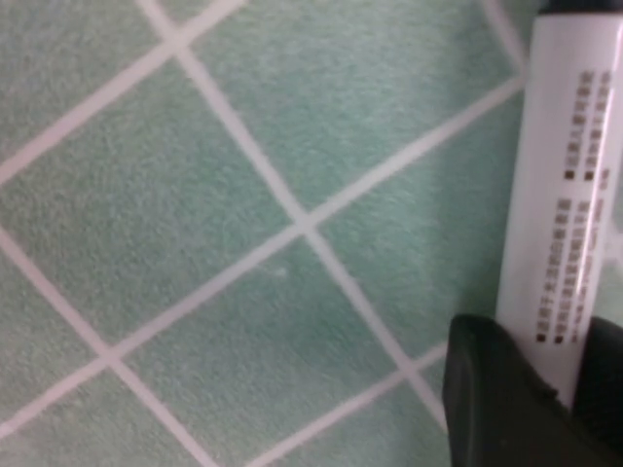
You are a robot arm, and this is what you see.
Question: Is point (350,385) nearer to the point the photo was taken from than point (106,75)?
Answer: nope

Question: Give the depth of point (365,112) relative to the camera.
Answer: around 11.4 cm

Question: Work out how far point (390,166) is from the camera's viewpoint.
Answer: around 11.7 cm

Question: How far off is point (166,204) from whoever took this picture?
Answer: around 11.8 cm

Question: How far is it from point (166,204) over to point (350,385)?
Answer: around 5.6 cm

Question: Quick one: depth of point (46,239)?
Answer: around 11.9 cm

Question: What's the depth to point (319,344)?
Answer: around 12.7 cm

